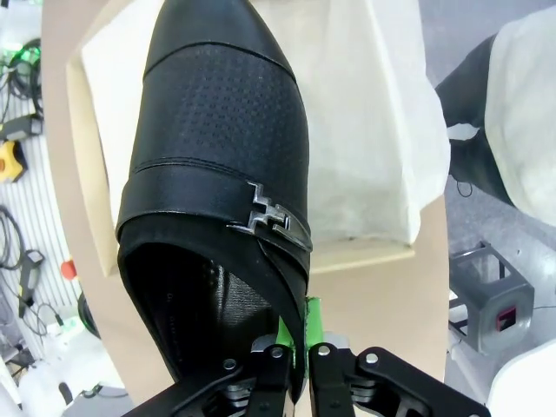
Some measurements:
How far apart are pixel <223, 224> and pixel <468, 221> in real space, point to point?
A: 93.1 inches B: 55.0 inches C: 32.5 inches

B: 55.0 inches

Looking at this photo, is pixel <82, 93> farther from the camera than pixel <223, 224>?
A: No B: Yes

B: Yes

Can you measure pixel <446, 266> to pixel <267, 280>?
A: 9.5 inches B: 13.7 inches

B: 13.7 inches

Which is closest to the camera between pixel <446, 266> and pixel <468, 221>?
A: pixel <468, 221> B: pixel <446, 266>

B: pixel <446, 266>

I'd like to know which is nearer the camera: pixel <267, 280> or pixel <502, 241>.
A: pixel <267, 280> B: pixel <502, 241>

A: pixel <267, 280>

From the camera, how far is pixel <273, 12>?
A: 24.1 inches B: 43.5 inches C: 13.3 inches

C: 13.3 inches

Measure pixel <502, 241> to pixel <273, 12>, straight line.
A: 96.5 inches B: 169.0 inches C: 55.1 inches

C: 55.1 inches

